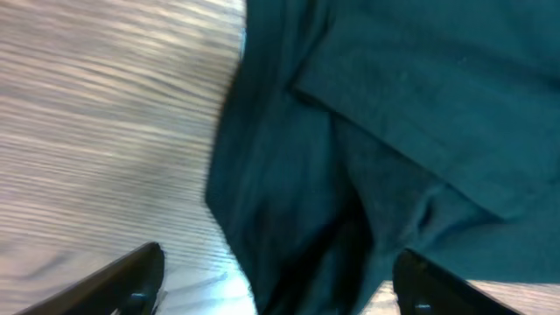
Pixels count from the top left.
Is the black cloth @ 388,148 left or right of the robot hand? To line up with the black cloth @ 388,148, the gripper must shift right.
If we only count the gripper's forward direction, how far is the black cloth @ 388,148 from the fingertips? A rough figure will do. Looking down the gripper's axis, the fingertips are behind the black cloth @ 388,148 by 3 in.
